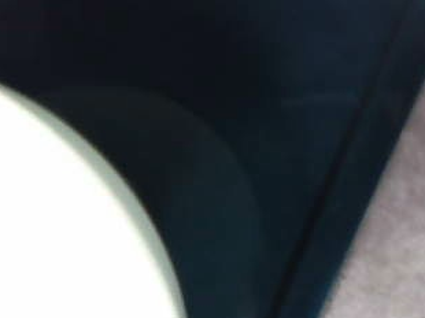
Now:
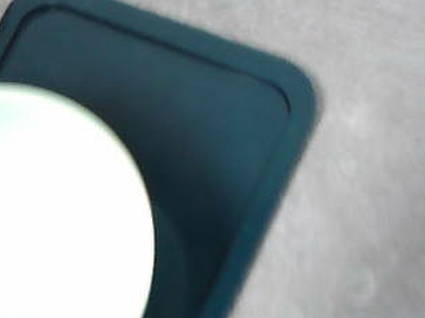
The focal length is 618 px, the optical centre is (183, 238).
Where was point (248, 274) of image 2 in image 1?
[341, 273]
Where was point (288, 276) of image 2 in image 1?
[411, 274]
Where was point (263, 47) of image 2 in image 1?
out of view
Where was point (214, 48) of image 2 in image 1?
out of view
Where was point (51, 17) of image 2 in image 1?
out of view
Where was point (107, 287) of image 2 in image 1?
out of view
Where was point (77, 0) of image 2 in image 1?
out of view
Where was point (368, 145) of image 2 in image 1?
out of view
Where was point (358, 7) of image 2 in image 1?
out of view
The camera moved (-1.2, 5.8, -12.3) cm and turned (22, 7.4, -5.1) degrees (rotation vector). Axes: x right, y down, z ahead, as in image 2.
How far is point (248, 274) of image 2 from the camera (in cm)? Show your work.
In image 1: (341, 273)
Lens distortion: small
Without the rotation = (341, 273) rotated by (-22, -7.4, 5.1) degrees = (254, 537)
Disparity in y = 537 − 274 = 263 px
Pixels from centre = 537 − 238 = 299 px
Depth = (focal length × move down − pixels from centre × move ahead) / disparity = (618 × 5.8 − 299 × (-12.3)) / 263 = (3584.4 − (-3677.7)) / 263 = 7262.1 / 263 = 27.6 cm
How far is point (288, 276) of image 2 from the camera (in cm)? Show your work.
In image 1: (411, 274)
Lens distortion: small
Without the rotation = (411, 274) rotated by (-22, -7.4, 5.1) degrees = (327, 543)
Disparity in y = 543 − 276 = 267 px
Pixels from centre = 543 − 238 = 305 px
Depth = (focal length × move down − pixels from centre × move ahead) / disparity = (618 × 5.8 − 305 × (-12.3)) / 267 = (3584.4 − (-3751.5)) / 267 = 7335.9 / 267 = 27.5 cm
